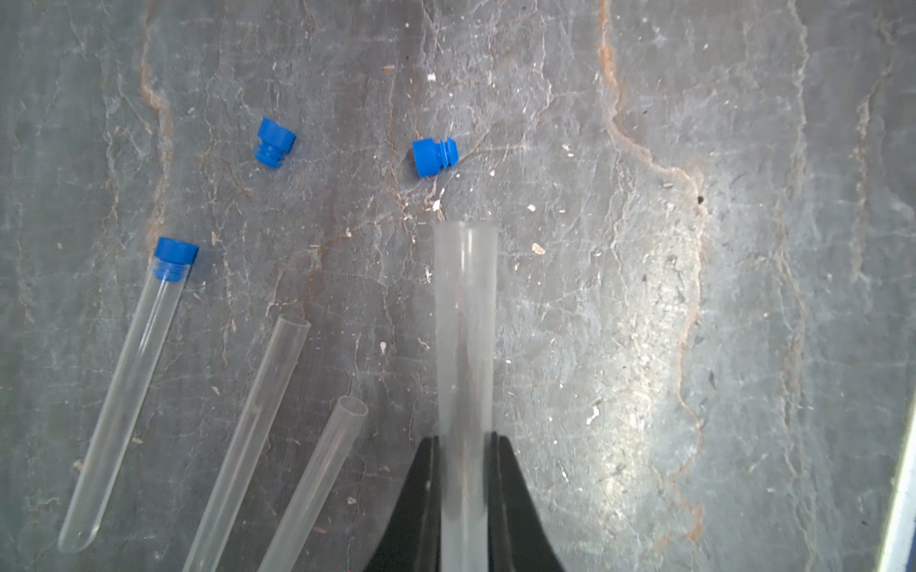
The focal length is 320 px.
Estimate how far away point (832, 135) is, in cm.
14.0
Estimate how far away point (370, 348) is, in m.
0.16
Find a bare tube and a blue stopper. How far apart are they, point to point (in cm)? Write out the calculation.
Bare tube: pixel (348, 415), depth ~ 15.6 cm
Blue stopper: pixel (278, 137), depth ~ 16.3 cm
Gap across the image ~ 13.6 cm
Depth gap = 16.3 - 15.6 = 0.7 cm
Straight-line distance = sqrt(gap across the image**2 + depth gap**2) = sqrt(13.6**2 + 0.7**2) = 13.6 cm
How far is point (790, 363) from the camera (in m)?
0.14
